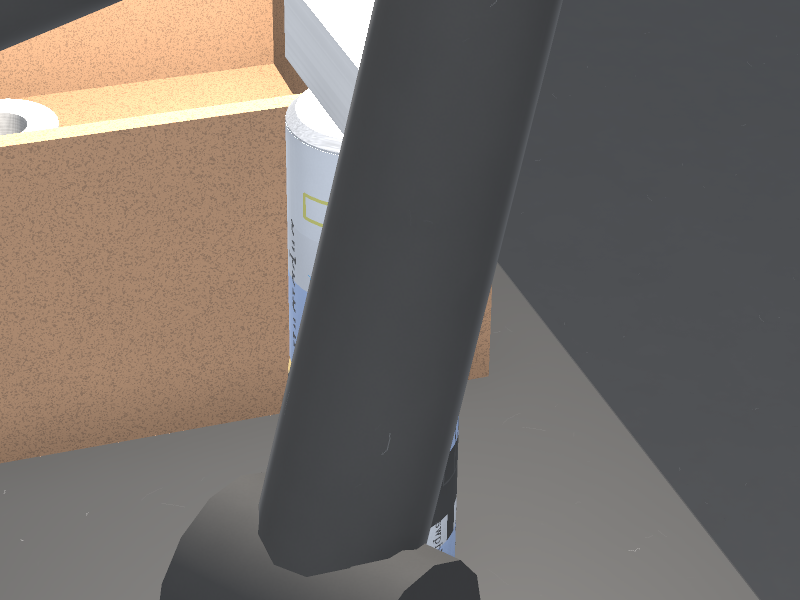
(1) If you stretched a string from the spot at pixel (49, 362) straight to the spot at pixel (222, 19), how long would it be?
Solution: 0.411 metres.
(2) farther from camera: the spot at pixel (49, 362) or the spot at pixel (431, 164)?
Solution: The spot at pixel (49, 362).
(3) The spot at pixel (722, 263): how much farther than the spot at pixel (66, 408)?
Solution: 1.980 metres.
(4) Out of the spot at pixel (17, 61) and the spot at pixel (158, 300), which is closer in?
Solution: The spot at pixel (158, 300).
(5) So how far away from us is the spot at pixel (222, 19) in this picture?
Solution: 1.433 metres.
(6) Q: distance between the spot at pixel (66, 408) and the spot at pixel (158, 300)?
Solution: 0.070 metres.
